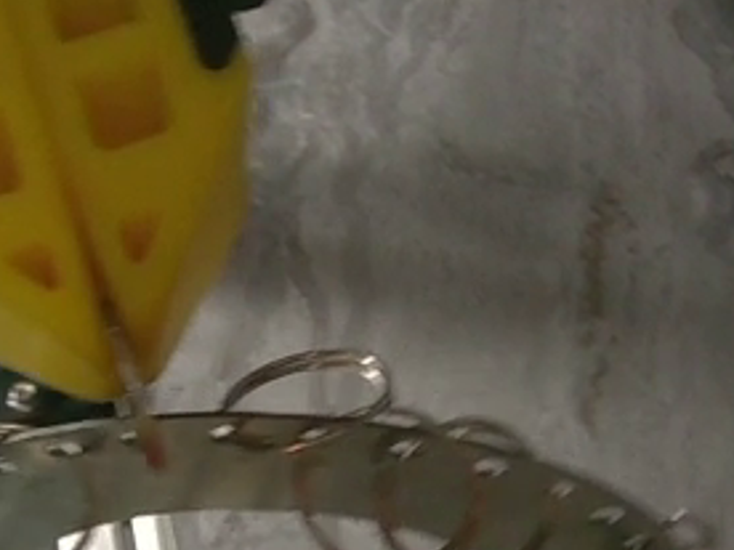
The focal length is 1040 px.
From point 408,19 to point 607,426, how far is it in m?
0.241

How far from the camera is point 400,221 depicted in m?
0.472

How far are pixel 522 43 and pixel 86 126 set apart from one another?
0.442 m

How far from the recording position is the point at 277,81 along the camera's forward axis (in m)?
0.525

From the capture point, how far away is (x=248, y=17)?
552 millimetres

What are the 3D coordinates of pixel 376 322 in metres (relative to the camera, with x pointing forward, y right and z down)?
(0.442, 0.003, 0.020)

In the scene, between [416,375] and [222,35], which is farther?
[416,375]

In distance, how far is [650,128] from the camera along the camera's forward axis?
50.1 centimetres

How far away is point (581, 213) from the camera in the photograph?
474 millimetres

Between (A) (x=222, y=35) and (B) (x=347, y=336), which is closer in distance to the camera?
(A) (x=222, y=35)

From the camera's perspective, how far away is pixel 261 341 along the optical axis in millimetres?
437

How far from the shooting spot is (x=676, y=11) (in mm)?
545

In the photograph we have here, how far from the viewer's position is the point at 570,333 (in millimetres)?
439

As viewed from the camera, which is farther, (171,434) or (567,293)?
(567,293)

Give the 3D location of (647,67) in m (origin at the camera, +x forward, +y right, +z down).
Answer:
(0.523, 0.130, -0.098)

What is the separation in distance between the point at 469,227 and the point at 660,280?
8.1 centimetres

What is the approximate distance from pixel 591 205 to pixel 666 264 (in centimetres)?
4.1
